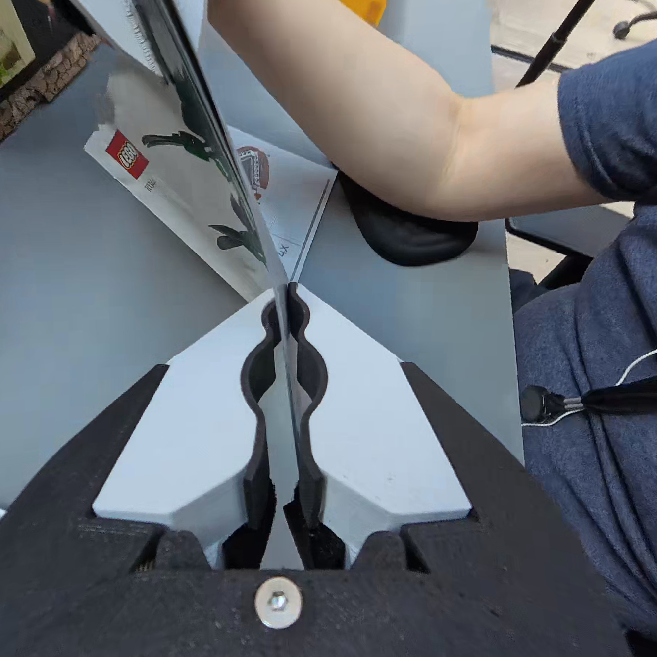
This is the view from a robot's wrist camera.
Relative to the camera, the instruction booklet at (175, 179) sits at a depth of 18 centimetres.
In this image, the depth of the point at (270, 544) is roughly 28 centimetres.
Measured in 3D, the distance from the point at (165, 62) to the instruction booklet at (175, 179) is 6 centimetres.
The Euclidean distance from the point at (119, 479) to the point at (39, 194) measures 34 centimetres.
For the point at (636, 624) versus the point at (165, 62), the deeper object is the point at (636, 624).
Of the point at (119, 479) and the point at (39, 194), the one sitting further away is the point at (39, 194).
